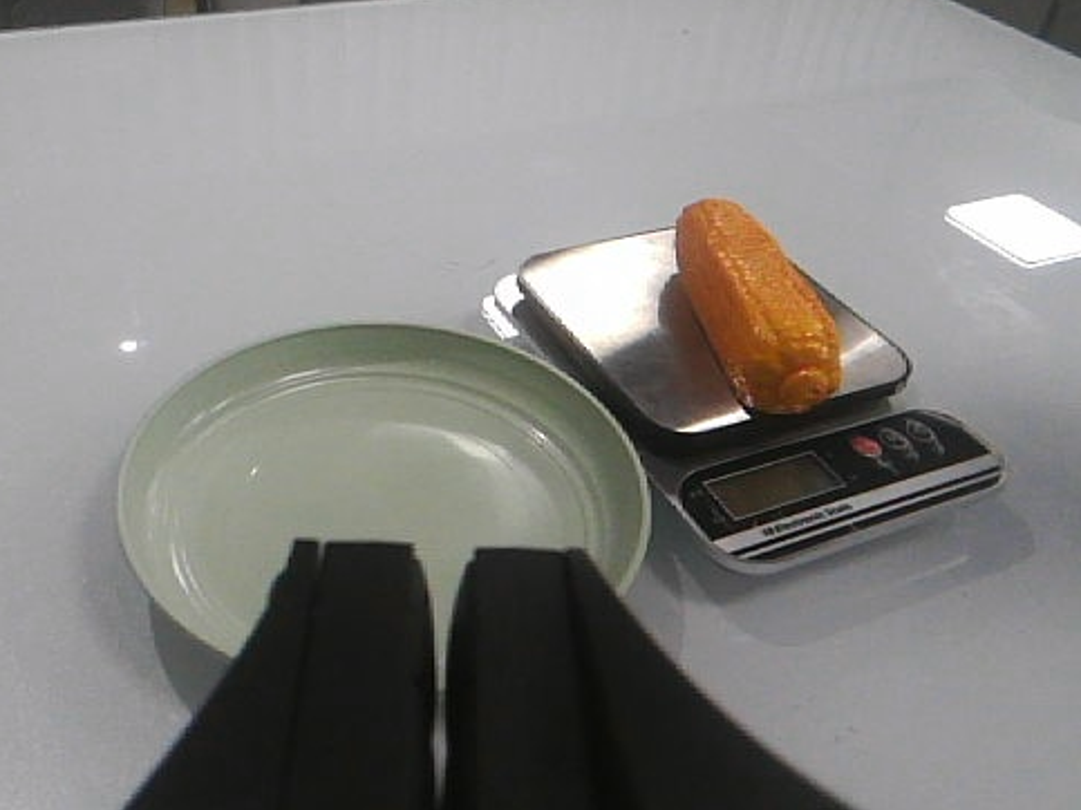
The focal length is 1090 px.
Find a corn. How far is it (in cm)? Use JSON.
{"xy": [771, 330], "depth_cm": 42.5}
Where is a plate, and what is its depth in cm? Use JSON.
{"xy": [444, 441], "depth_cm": 46.1}
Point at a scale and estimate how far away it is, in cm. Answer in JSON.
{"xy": [777, 491], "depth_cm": 42.6}
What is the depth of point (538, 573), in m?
0.109
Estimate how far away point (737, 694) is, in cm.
38.0
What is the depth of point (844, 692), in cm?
38.4
